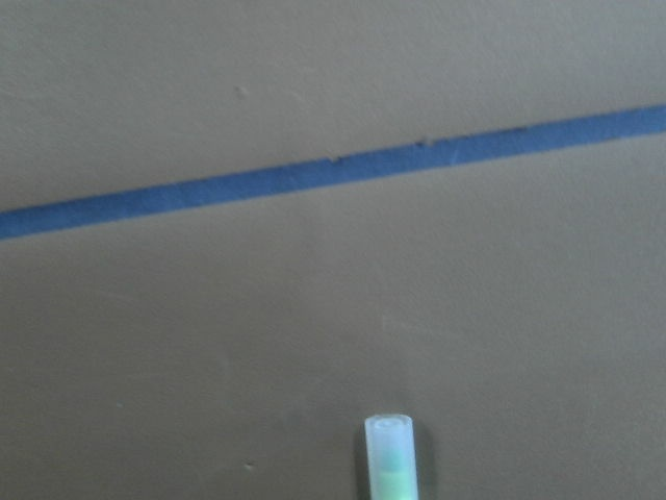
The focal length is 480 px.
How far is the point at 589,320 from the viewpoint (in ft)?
0.563

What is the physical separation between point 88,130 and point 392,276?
0.121 m

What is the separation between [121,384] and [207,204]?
0.073 m

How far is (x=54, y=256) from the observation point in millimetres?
174

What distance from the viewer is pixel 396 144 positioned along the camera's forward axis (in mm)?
173

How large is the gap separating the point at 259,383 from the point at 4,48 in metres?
0.153

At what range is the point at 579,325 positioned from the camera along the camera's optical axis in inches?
6.75

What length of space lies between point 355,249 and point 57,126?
11.6 cm

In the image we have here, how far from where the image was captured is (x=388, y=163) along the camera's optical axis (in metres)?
0.173

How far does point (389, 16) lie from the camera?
0.568 feet

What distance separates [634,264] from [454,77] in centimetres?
9.2

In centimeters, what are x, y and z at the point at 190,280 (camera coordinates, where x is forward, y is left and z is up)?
(17.4, 5.1, -1.0)

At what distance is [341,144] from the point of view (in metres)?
0.173

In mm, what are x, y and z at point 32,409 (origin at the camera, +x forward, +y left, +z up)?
(175, 109, -57)

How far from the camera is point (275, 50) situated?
0.173m

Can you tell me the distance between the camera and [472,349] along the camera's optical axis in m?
0.171

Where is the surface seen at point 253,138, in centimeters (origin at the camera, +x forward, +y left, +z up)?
(17.3, 2.9, 4.1)

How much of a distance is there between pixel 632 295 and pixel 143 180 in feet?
0.589
